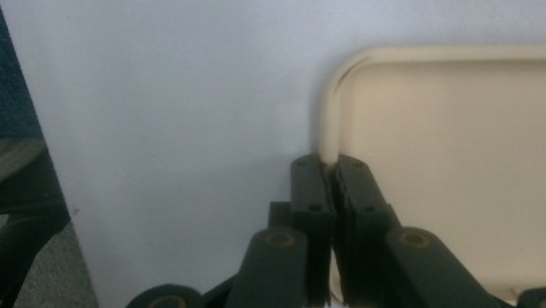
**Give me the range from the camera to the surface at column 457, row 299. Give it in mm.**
52 mm

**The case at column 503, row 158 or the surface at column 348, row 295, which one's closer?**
the surface at column 348, row 295

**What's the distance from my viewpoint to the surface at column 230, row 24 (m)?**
0.100 m

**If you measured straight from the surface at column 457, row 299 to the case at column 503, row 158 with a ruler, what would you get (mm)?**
75 mm

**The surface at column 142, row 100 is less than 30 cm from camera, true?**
yes

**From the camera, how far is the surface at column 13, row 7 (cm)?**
10.1 cm

